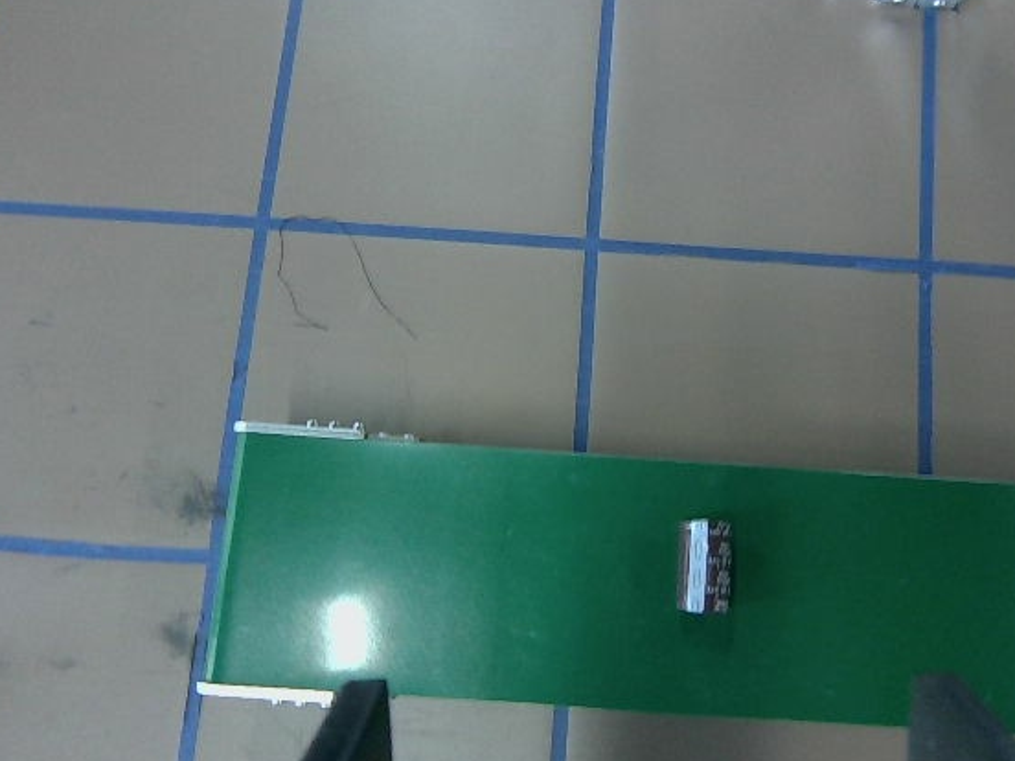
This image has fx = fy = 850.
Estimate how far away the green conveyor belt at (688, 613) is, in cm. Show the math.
Actual size ≈ 14.6 cm
Edges: (682, 713), (698, 463)
Size in the image = √((698 − 682)² + (713 − 463)²) = 251 px
Distance from the camera = focal length × actual size / size in the image = 850 × 14.6 / 251 = 49.4 cm
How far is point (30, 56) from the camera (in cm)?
64.4
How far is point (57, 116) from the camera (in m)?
0.64
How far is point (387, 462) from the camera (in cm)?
51.9
